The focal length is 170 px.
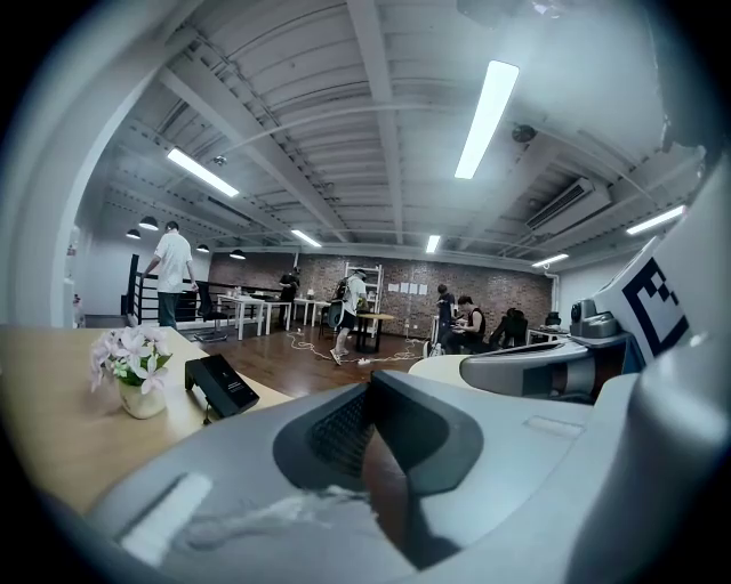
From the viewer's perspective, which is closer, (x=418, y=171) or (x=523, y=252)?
(x=418, y=171)

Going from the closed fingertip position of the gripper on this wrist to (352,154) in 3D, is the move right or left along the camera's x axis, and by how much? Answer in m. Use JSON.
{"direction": "left", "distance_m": 0.224}

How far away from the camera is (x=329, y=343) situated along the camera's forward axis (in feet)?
11.453

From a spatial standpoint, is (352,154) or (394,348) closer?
(352,154)

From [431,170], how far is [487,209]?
1355 millimetres

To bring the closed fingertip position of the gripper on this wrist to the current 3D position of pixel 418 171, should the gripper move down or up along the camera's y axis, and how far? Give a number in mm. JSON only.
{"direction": "up", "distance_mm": 1745}

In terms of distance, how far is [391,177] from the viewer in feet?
6.645

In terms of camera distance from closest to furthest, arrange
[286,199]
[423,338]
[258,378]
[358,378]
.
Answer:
[258,378]
[358,378]
[286,199]
[423,338]

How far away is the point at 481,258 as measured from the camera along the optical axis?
457.2 centimetres

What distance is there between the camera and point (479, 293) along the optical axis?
453.3 centimetres

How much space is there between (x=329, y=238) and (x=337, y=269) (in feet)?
3.342

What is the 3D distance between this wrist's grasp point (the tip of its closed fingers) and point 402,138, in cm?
240.3

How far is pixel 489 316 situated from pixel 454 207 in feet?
11.185

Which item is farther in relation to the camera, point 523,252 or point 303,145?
point 523,252

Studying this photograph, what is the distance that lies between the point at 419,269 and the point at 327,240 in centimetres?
301.9

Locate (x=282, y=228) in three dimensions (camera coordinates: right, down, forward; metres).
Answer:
(-2.567, -1.767, 4.710)

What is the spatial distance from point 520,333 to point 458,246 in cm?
282.0

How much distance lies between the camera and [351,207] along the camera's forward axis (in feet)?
11.636

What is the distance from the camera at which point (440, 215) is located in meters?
3.314

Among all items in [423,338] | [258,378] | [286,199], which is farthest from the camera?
[423,338]

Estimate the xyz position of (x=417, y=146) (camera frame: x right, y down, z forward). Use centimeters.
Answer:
(60.5, -173.5, 172.1)

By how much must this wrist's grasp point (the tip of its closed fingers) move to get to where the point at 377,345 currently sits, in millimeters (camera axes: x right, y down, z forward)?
(181, 1122, 3269)

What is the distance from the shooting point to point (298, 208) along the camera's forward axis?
370.5 centimetres

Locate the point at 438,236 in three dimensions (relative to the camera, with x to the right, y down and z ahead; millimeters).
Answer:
(1340, -975, 3097)

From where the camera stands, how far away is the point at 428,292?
192.06 inches

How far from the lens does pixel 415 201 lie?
2.981 m

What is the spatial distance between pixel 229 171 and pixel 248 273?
395.6 centimetres
